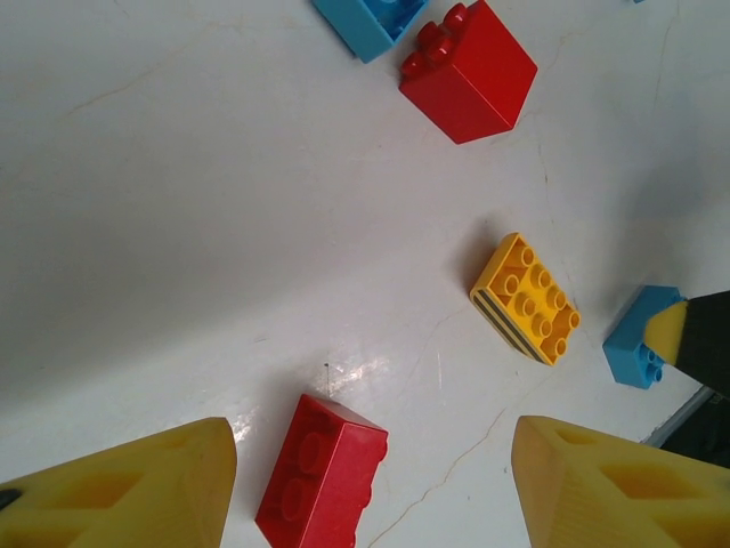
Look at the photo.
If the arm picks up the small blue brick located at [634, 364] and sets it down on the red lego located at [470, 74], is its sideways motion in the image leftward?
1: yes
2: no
1
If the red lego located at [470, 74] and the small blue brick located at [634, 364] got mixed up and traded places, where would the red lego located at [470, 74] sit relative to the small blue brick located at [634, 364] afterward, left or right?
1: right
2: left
1
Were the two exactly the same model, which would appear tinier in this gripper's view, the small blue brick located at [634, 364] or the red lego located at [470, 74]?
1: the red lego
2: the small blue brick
2
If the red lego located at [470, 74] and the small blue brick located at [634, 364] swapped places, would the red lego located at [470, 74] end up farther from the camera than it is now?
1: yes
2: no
1
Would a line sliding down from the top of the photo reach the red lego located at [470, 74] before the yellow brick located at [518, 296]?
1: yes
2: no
1
